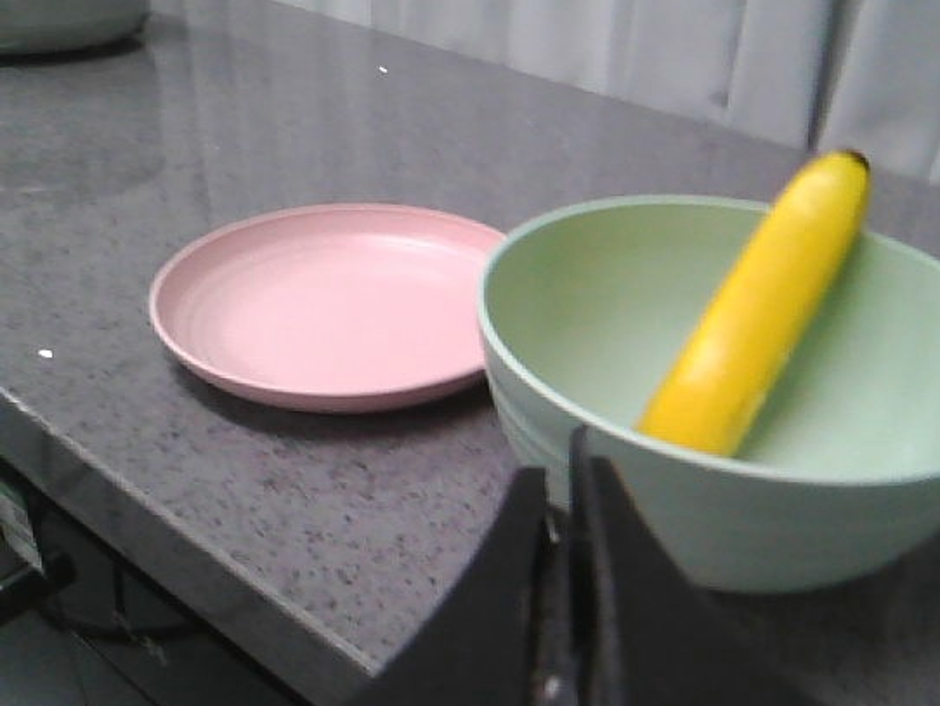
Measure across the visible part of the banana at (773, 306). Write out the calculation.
Physical size ~ 4.0 cm
Edge pixels: (724, 278), (808, 327)
Size in pixels = sqrt((808 - 724)**2 + (327 - 278)**2) = 97 px
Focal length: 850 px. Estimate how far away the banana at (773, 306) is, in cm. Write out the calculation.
Distance from the camera = focal length * physical size / size in pixels = 850 * 4.0 / 97 = 35.1 cm
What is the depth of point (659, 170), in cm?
70.8
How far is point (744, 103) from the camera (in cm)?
79.9
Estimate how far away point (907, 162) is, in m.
0.748
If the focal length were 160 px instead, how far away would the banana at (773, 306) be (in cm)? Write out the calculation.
Distance from the camera = focal length * physical size / size in pixels = 160 * 4.0 / 97 = 6.6 cm
